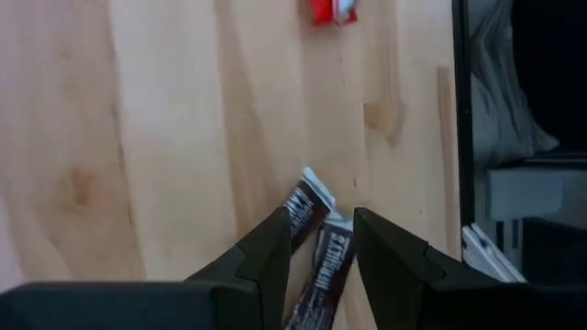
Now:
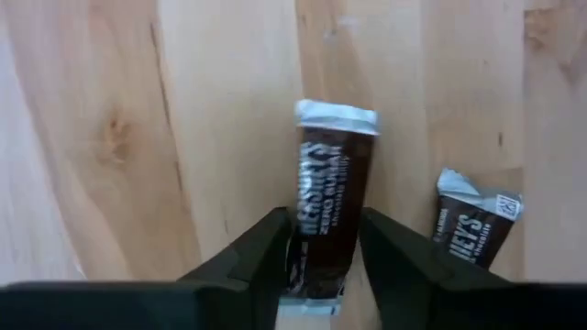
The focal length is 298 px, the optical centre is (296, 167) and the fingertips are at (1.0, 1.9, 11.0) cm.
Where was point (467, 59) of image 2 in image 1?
[333, 132]
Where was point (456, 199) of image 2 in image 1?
[329, 223]
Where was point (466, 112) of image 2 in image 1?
[334, 165]
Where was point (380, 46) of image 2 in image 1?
[278, 122]
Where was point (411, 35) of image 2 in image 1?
[298, 116]
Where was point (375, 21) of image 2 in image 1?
[275, 107]
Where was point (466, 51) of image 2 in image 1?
[332, 128]
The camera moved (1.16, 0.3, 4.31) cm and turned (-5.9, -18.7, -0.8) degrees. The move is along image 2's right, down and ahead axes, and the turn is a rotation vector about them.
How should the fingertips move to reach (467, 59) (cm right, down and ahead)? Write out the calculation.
Match in image 1: (333, 132)
Lens distortion: small
Corrected for the turn = (333, 132) rotated by (5.9, 18.7, 0.8) degrees = (443, 96)
Disparity in y = 96 - 59 = 37 px
Pixels from centre = 96 - 167 = -71 px
Depth = (focal length × move down - pixels from centre × move ahead) / disparity = (298 × 0.3 - (-71) × 4.31) / 37 = (89.4 - (-306.01)) / 37 = 395.41 / 37 = 10.7 cm
Right of the camera = (x - centre x) × depth / focal length = (467 - 296) × 10.7 / 298 = 6.1 cm
Down from the camera = (y - centre y) × depth / focal length = (59 - 167) × 10.7 / 298 = -3.9 cm
Offset = (right, down, depth) - fingertips = (6.1, -3.9, 10.7) - (1.0, 1.9, 11.0) = (5.1, -5.8, -0.3) cm
Between the fingers? no
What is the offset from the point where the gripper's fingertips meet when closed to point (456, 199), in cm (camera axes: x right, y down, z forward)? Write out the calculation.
Match in image 1: (329, 223)
Lens distortion: small
Corrected for the turn = (329, 223) rotated by (5.9, 18.7, 0.8) degrees = (433, 196)
Disparity in x = 433 - 456 = -23 px
Pixels from centre = 433 - 296 = 137 px
Depth = (focal length × move right - pixels from centre × move ahead) / disparity = (298 × 1.16 - 137 × 4.31) / (-23) = (345.68 - 590.47) / (-23) = -244.79 / (-23) = 10.6 cm
Right of the camera = (x - centre x) × depth / focal length = (456 - 296) × 10.6 / 298 = 5.7 cm
Down from the camera = (y - centre y) × depth / focal length = (199 - 167) × 10.6 / 298 = 1.1 cm
Offset = (right, down, depth) - fingertips = (5.7, 1.1, 10.6) - (1.0, 1.9, 11.0) = (4.7, -0.8, -0.4) cm
Between the fingers? maybe
